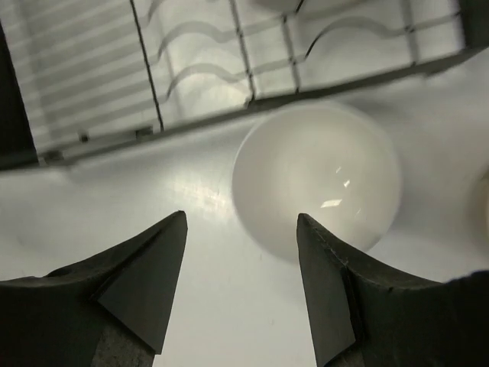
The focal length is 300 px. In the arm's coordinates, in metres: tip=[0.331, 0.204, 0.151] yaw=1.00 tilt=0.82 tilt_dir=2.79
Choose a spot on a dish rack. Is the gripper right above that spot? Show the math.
Dish rack: pixel (84, 138)
Going straight down, the gripper lands at: (279, 191)
Error right in the image ≈ -0.209 m
Error up in the image ≈ 0.053 m
Image right, in the arm's axes = (cos(yaw), sin(yaw)) = (cos(1.00), sin(1.00)) = (0.540, 0.841)
Image up, in the arm's axes = (-sin(yaw), cos(yaw)) = (-0.841, 0.540)
Move = error right × image right + error up × image up = -0.209 × (0.540, 0.841) + 0.053 × (-0.841, 0.540) = (-0.157, -0.147) m
New position = tip + move = (0.331, 0.204) + (-0.157, -0.147) = (0.174, 0.057) m
Distance to move = √((-0.157)² + (-0.147)²) = 0.215 m
Lined up (within 0.02 m)? 0.215 ≥ 0.02, so no
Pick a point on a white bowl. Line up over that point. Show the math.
White bowl: pixel (322, 160)
Going straight down, the gripper lands at: (279, 191)
Error right in the image ≈ 0.037 m
Error up in the image ≈ 0.027 m
Image right, in the arm's axes = (cos(yaw), sin(yaw)) = (cos(1.00), sin(1.00)) = (0.540, 0.841)
Image up, in the arm's axes = (-sin(yaw), cos(yaw)) = (-0.841, 0.540)
Move = error right × image right + error up × image up = 0.037 × (0.540, 0.841) + 0.027 × (-0.841, 0.540) = (-0.003, 0.046) m
New position = tip + move = (0.331, 0.204) + (-0.003, 0.046) = (0.328, 0.250) m
Distance to move = √((-0.003)² + 0.046²) = 0.046 m
Lined up to begin with (within 0.02 m)? 0.046 ≥ 0.02, so no
